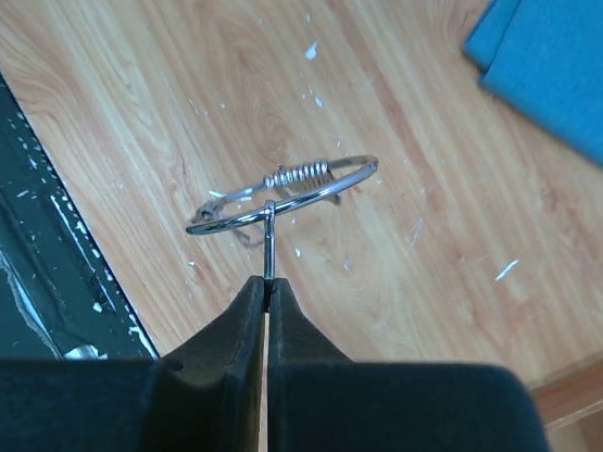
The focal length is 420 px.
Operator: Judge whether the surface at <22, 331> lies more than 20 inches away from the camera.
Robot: no
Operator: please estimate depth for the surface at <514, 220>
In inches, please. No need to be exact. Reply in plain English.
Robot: The camera is separated from the surface at <514, 220> by 15 inches.
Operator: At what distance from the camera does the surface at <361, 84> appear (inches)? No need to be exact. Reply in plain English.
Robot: The estimated depth of the surface at <361, 84> from the camera is 14 inches.
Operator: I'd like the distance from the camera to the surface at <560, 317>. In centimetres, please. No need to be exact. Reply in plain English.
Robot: From the lens, the surface at <560, 317> is about 39 centimetres away.
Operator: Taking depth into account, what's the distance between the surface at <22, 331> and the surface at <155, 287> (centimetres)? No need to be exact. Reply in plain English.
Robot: distance from the surface at <22, 331> to the surface at <155, 287> is roughly 11 centimetres
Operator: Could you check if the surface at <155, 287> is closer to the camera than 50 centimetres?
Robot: yes
